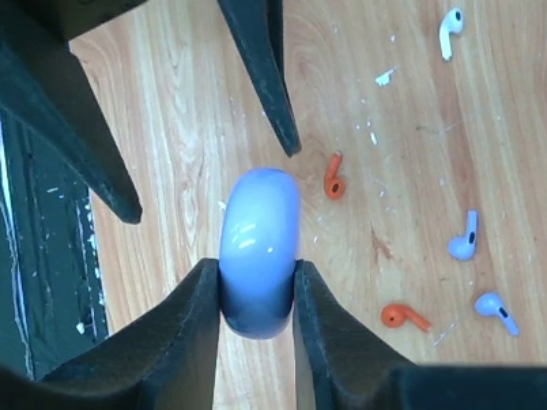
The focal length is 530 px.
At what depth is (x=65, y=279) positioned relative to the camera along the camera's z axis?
0.394 m

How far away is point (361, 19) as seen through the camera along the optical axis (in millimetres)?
367

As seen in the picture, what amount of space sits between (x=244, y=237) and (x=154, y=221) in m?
0.263

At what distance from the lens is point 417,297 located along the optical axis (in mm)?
352

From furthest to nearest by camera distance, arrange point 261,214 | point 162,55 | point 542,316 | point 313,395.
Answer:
point 162,55 > point 542,316 > point 261,214 > point 313,395

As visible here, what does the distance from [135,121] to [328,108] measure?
0.142m

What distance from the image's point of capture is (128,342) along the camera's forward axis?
3.53 inches

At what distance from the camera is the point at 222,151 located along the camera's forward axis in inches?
14.92

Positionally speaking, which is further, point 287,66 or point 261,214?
point 287,66

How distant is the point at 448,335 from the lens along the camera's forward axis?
348 mm

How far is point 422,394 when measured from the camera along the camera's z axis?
3.3 cm

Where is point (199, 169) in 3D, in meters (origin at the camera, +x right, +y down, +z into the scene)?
(-0.053, -0.025, 0.381)

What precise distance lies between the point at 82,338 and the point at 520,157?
333mm

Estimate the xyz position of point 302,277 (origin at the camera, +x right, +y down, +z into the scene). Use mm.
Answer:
(7, 18, 130)

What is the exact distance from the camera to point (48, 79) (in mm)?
163

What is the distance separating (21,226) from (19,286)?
45mm

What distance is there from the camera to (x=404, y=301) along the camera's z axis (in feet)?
1.159

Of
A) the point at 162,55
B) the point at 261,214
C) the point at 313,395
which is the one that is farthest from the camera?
the point at 162,55

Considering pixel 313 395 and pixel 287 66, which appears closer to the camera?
pixel 313 395

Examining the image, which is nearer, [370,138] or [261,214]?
[261,214]

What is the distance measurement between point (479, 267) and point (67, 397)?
341 mm

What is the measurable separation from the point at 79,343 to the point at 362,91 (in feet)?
0.897

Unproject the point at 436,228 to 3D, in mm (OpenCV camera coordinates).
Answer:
(109, 15, 352)
